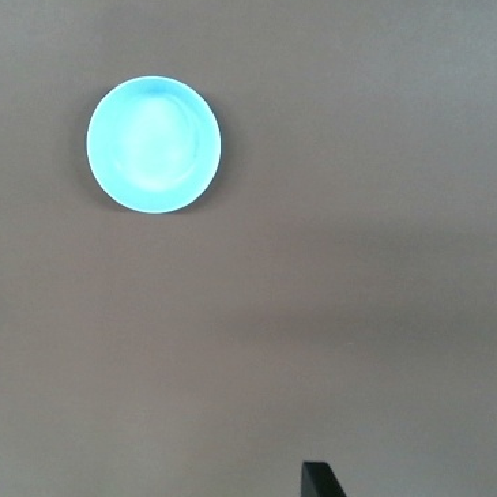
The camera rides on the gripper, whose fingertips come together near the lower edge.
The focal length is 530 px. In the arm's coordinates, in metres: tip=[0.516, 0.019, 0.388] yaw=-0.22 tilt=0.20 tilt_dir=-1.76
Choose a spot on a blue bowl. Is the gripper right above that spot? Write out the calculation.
Blue bowl: at (153, 143)
Spot straight below the gripper: (168, 221)
Gap right in the image ≈ -0.013 m
Gap up in the image ≈ 0.077 m
Image right, in the arm's axes = (cos(yaw), sin(yaw)) = (cos(-0.22), sin(-0.22)) = (0.976, -0.218)
Image up, in the arm's axes = (-sin(yaw), cos(yaw)) = (0.218, 0.976)
Move = gap right × image right + gap up × image up = -0.013 × (0.976, -0.218) + 0.077 × (0.218, 0.976) = (0.004, 0.078) m
New position = tip + move = (0.516, 0.019) + (0.004, 0.078) = (0.520, 0.097) m
Distance to move = √(0.004² + 0.078²) = 0.078 m
Lined up (within 0.02 m)? 0.078 ≥ 0.02, so no
